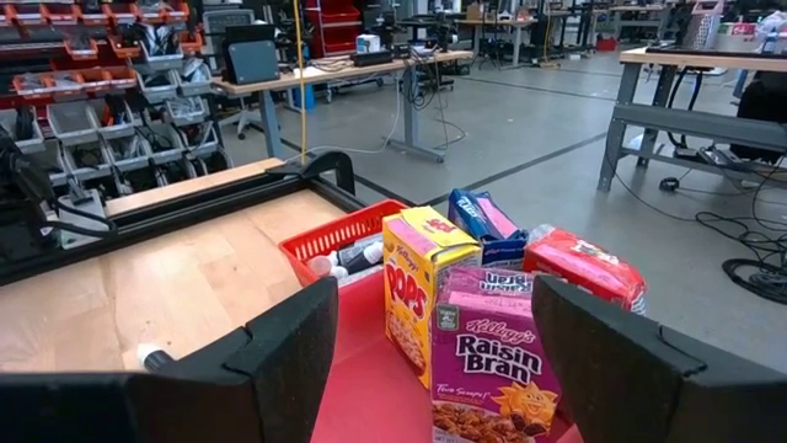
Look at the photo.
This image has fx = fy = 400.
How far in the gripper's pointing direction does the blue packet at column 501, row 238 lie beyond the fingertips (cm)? It's 16.2 cm.
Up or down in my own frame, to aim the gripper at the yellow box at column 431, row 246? For pointing at the yellow box at column 431, row 246, the required vertical shift in the tool frame is down.
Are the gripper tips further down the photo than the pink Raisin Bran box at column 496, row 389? No.
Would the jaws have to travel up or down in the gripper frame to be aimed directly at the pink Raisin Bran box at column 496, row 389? Move the gripper down.
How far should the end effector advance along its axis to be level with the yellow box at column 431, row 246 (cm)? 14.5 cm along the approach axis.
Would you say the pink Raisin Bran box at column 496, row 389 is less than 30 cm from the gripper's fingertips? Yes.
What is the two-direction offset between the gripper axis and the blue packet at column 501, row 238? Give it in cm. Move the gripper 6.3 cm right and 5.2 cm down.
